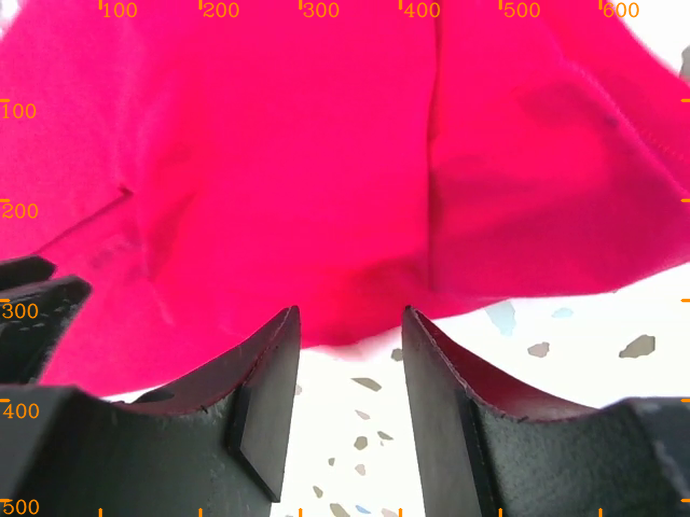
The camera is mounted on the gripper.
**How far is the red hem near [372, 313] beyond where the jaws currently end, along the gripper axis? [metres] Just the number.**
0.037

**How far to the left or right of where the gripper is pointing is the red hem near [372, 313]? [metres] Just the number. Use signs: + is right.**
0.011

